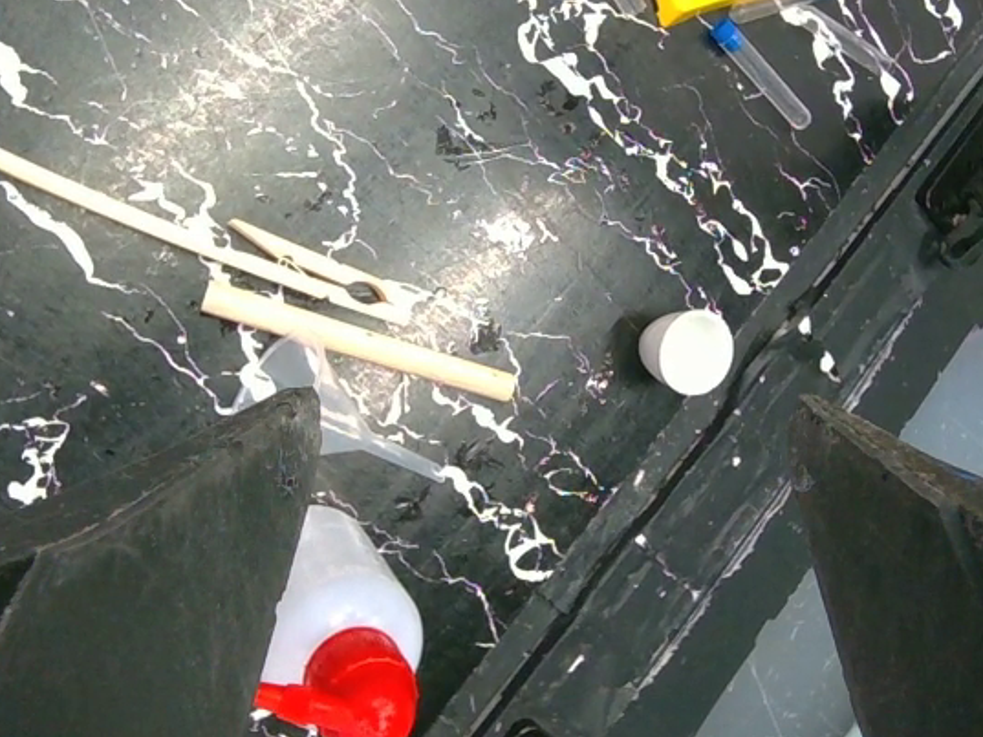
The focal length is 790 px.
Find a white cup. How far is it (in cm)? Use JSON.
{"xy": [687, 341], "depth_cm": 41.5}
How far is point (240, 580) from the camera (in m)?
0.113
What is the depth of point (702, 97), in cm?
45.6
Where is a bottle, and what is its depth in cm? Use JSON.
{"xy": [335, 679], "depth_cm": 24.7}
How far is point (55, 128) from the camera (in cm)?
31.9
